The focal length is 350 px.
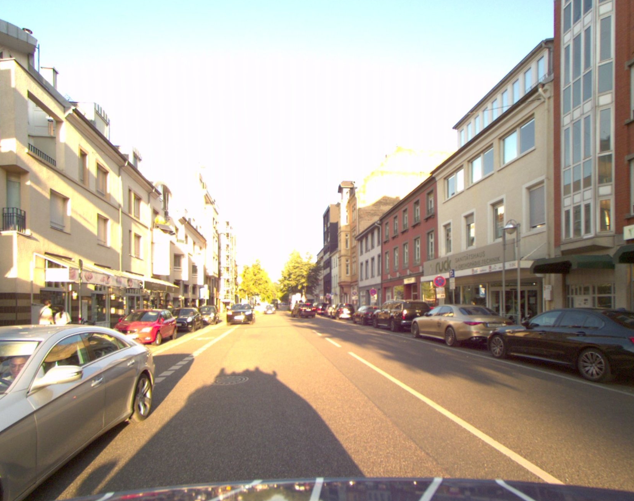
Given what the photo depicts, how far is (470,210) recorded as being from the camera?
19442 millimetres

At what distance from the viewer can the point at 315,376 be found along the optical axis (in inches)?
285

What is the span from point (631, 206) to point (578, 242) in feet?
5.52

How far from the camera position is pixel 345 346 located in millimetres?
12205

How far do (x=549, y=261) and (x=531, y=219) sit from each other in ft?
7.70

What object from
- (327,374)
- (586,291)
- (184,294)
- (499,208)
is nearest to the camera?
(327,374)

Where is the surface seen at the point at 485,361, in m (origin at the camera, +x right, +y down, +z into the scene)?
(4.73, 3.09, 9.36)

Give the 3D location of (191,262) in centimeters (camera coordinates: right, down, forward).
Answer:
(-1432, 152, 4043)

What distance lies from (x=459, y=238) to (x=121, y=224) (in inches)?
801

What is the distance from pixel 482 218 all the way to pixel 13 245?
20.3m

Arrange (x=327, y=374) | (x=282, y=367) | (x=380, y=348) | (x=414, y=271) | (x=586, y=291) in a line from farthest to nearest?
(x=414, y=271), (x=586, y=291), (x=380, y=348), (x=282, y=367), (x=327, y=374)

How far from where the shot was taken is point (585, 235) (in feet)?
42.7

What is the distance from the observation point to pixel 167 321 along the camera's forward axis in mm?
15128

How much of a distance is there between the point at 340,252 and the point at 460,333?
38.8m

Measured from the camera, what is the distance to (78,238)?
17.2 m

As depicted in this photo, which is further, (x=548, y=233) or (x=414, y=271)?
(x=414, y=271)

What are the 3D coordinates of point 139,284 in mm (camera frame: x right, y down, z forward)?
(-10628, 2092, 21081)

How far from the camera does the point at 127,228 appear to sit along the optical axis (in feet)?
76.0

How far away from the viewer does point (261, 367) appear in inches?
339

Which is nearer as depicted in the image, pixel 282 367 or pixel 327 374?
pixel 327 374

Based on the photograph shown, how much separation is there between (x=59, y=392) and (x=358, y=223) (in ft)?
143

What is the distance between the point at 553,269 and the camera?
12.4 metres

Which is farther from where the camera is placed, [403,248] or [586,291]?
[403,248]
